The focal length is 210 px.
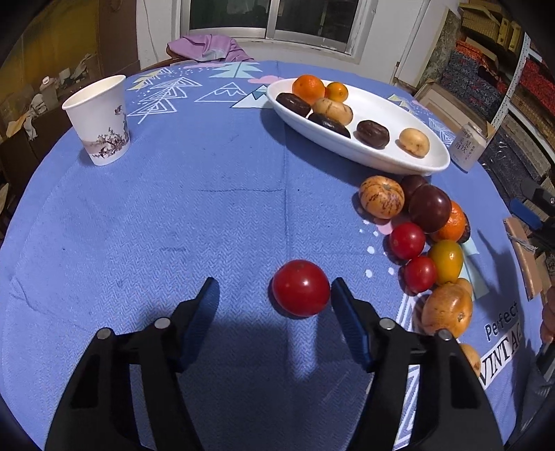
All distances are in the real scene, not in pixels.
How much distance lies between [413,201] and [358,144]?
65 mm

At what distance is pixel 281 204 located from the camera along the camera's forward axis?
165 millimetres

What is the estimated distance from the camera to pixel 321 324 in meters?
0.12

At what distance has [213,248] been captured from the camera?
13.7 centimetres

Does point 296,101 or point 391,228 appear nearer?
point 391,228

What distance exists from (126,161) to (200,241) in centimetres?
13.4

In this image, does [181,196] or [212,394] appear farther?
[181,196]

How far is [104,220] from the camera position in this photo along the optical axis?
0.13m

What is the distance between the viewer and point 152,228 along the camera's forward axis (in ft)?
0.45

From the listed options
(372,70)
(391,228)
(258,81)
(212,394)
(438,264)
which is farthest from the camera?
(372,70)

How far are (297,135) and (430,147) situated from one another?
200mm

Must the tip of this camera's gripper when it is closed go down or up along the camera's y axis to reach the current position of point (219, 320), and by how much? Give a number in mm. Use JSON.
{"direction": "down", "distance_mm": 18}

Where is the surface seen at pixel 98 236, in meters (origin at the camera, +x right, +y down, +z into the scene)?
(-0.138, 0.006, 0.125)

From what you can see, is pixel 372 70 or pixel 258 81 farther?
pixel 372 70

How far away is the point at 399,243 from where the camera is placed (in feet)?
0.46

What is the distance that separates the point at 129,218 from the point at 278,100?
18.8cm

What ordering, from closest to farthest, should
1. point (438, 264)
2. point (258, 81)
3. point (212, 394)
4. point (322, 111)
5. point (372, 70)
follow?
point (212, 394) → point (438, 264) → point (322, 111) → point (258, 81) → point (372, 70)

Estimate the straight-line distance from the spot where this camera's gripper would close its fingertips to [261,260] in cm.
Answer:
1.8

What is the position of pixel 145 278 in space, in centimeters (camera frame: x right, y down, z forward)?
(-8.3, 3.2, 11.7)

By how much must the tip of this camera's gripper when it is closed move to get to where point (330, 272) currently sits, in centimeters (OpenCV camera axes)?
(3.8, -0.5, 0.8)

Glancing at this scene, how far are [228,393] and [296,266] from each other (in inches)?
3.21

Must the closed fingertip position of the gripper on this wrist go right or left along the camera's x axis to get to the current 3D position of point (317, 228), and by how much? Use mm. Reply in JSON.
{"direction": "right", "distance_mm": 32}

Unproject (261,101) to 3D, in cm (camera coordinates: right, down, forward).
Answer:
(-1.9, -18.7, 27.3)

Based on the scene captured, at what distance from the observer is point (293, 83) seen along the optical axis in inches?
9.56

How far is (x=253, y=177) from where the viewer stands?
17.8 cm

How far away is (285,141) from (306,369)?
0.678 ft

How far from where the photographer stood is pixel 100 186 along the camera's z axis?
0.498 ft
